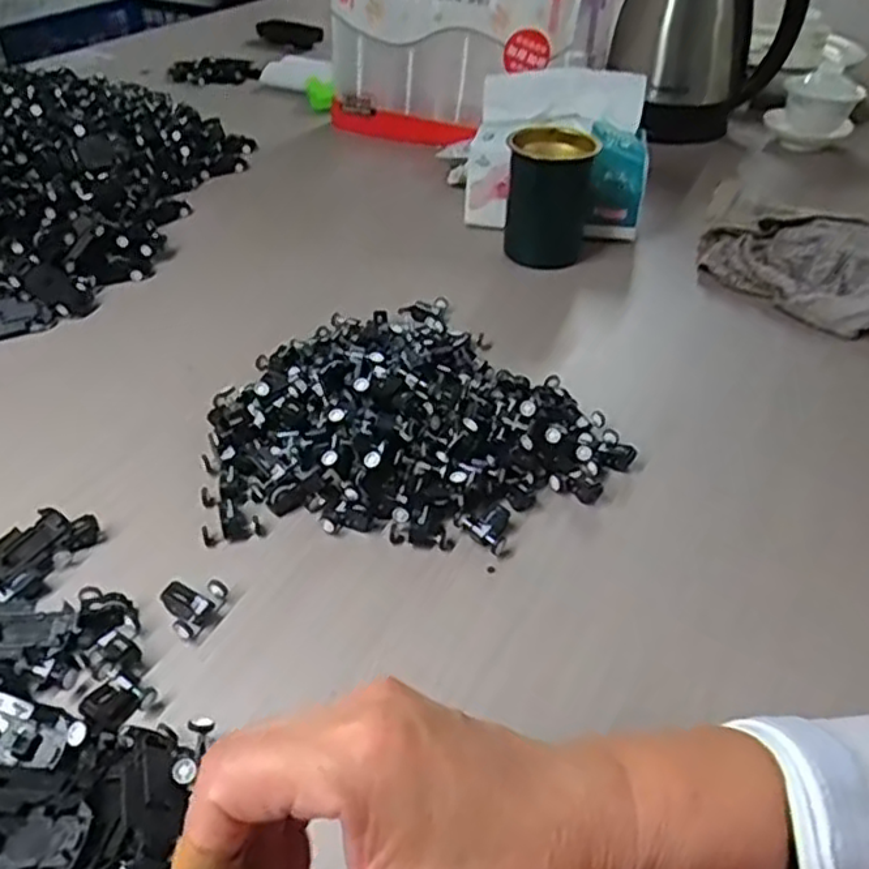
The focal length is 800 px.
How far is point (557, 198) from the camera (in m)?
0.663
